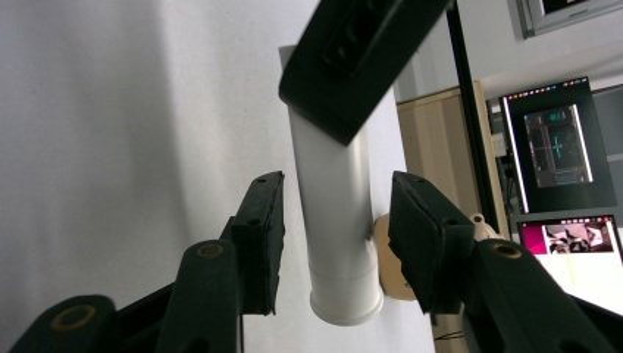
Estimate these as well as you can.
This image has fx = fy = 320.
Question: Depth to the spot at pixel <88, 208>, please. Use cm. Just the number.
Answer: 9.6

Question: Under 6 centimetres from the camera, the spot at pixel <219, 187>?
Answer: no

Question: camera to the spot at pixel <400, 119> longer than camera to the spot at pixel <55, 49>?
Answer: yes

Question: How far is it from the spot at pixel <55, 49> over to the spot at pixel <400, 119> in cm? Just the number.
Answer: 148.9

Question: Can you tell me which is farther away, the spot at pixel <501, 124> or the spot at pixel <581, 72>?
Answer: spot at pixel <501, 124>

